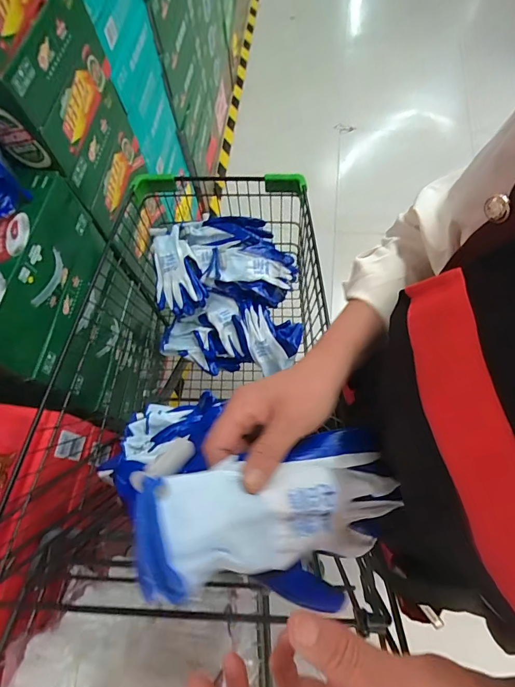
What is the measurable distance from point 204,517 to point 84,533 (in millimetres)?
462

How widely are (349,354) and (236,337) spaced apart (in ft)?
1.941

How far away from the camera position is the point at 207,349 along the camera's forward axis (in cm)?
90.7

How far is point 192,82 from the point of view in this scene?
128.3 cm

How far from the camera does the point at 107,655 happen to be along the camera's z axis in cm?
42.2

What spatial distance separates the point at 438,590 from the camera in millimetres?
387

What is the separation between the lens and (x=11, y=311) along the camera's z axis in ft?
2.848

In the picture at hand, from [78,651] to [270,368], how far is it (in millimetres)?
585

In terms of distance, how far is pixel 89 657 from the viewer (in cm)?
41.2

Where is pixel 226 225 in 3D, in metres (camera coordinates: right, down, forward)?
(-0.072, -0.270, 0.884)

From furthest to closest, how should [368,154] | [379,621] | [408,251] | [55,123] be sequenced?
[368,154], [55,123], [379,621], [408,251]

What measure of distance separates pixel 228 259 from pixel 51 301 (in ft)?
1.202

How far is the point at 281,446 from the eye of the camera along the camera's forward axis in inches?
10.90

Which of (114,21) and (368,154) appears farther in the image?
(368,154)

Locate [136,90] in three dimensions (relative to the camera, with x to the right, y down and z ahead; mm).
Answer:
(-286, -600, 918)

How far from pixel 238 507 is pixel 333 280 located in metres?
1.522

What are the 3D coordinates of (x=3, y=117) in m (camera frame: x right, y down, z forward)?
(-0.382, -0.340, 0.582)

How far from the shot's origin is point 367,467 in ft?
1.022

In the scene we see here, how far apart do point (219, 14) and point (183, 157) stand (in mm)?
890

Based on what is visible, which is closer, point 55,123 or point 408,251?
point 408,251

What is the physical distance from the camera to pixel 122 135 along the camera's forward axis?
854 mm

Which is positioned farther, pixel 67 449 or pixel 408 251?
pixel 67 449

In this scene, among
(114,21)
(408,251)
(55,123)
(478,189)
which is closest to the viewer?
(478,189)
